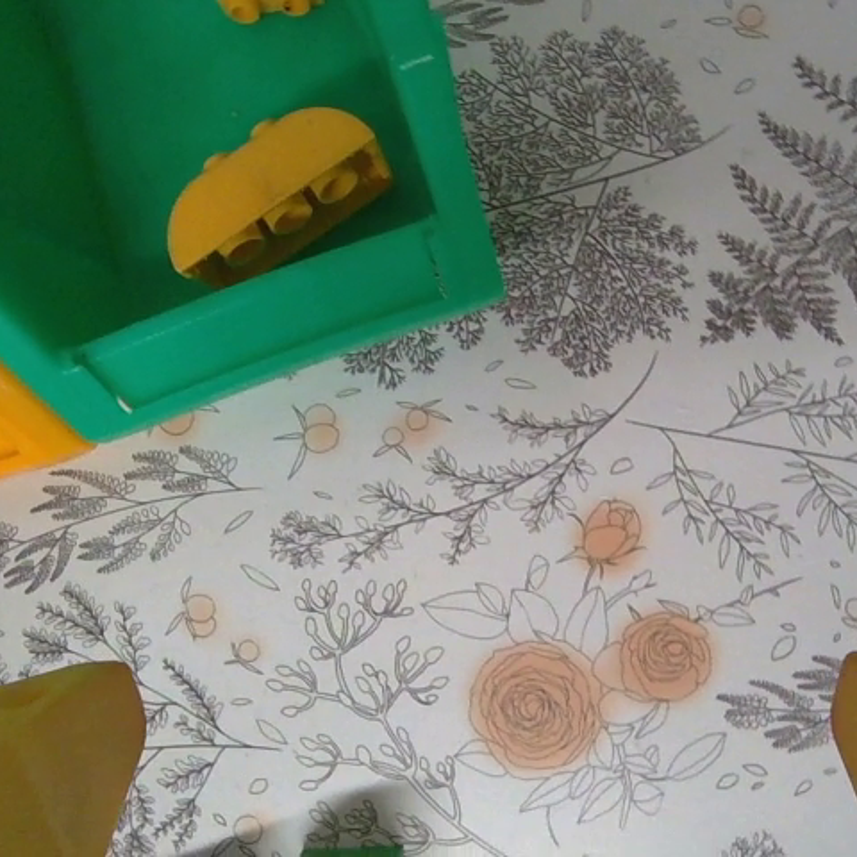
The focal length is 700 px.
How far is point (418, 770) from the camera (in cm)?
21.0
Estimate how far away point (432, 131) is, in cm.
14.9
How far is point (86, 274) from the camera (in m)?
0.196
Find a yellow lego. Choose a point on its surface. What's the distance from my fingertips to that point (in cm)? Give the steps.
Where the fingertips would meet: pixel (489, 693), depth ~ 9.3 cm
Yellow lego: pixel (279, 193), depth ~ 18.4 cm
Forward = object depth - fingertip depth = 18.4 - 9.3 = 9.1 cm
Right of the fingertips ~ -5.4 cm
Down from the fingertips ~ -9.7 cm
Total distance = sqrt(forward**2 + right**2 + down**2) = sqrt(9.1**2 + (-5.4)**2 + (-9.7)**2) = 14.4 cm
